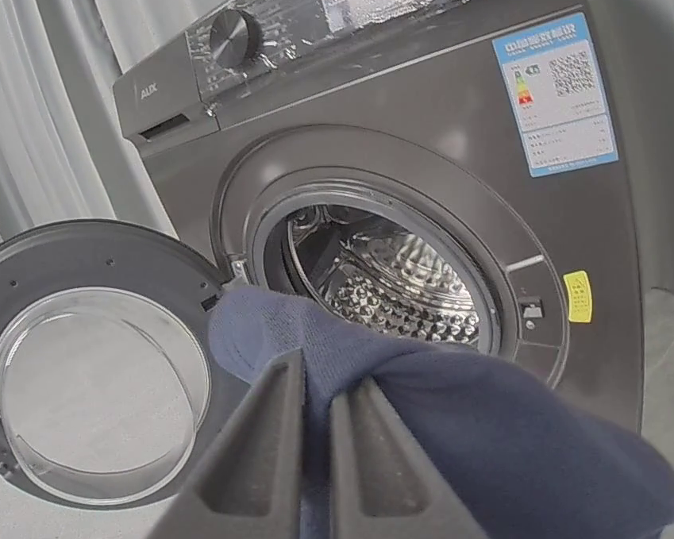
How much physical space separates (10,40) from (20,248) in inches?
59.22

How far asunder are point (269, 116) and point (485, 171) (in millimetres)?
214

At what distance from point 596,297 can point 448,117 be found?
0.665 feet

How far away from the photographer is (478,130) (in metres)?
0.299

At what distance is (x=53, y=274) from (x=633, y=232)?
607 millimetres

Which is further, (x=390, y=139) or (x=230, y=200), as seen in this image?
(x=230, y=200)

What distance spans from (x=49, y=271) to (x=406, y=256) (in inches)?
23.27

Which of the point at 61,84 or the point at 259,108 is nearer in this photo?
the point at 259,108

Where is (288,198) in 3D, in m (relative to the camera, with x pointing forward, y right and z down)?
(0.451, -0.053, -0.077)

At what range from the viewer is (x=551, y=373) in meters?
0.413

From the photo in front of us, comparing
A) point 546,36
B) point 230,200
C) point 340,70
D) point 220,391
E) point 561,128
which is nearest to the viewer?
point 546,36

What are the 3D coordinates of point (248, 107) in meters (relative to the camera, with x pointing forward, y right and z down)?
(0.395, -0.092, -0.164)

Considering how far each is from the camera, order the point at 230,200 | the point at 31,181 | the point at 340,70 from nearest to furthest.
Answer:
the point at 340,70 → the point at 230,200 → the point at 31,181

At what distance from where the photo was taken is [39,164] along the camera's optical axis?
1565 mm

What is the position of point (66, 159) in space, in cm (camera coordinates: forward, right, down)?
(136.8, -105.1, -37.2)

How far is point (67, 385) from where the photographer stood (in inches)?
19.86

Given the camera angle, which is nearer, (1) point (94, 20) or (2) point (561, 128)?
(2) point (561, 128)

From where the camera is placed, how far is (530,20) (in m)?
0.230

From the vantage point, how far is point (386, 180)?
1.248 ft

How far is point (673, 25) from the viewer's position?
1.614 feet

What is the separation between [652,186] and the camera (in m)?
0.733

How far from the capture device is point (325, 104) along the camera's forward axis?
0.348 metres

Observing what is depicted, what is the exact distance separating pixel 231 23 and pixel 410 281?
56.5 centimetres
